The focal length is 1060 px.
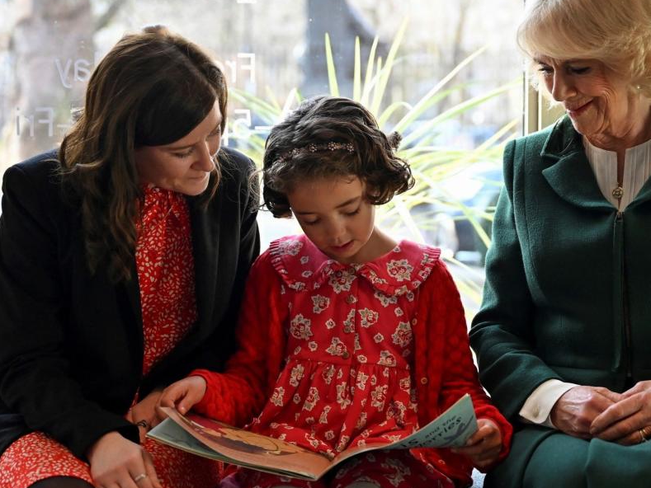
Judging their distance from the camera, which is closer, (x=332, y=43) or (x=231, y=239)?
(x=231, y=239)

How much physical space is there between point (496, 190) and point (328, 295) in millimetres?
1167

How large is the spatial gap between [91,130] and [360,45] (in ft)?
4.60

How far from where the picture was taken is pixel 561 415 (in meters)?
2.01

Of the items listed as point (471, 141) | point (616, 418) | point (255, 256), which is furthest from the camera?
point (471, 141)

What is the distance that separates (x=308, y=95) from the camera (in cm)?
330

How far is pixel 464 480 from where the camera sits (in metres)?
2.15

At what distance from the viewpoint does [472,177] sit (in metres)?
3.22

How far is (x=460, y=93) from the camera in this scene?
3272 millimetres

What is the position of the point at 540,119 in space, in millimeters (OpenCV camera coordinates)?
(600, -347, 2935)

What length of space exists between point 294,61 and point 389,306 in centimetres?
137

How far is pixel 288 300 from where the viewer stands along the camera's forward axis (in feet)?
7.32

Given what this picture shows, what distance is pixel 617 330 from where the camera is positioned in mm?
2099

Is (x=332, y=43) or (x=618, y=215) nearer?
(x=618, y=215)

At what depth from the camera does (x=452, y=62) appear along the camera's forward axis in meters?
3.28

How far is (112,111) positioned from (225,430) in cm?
65

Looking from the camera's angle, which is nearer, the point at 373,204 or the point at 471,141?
the point at 373,204

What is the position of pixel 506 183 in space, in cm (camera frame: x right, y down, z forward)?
(40, -14, 234)

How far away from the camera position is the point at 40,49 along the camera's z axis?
3.45 m

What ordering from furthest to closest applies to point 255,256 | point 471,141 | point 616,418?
point 471,141 → point 255,256 → point 616,418

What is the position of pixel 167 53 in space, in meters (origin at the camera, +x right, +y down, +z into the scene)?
(-0.31, -0.38, 2.09)

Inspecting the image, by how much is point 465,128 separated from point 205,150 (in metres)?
1.36

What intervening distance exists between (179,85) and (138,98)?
83 millimetres
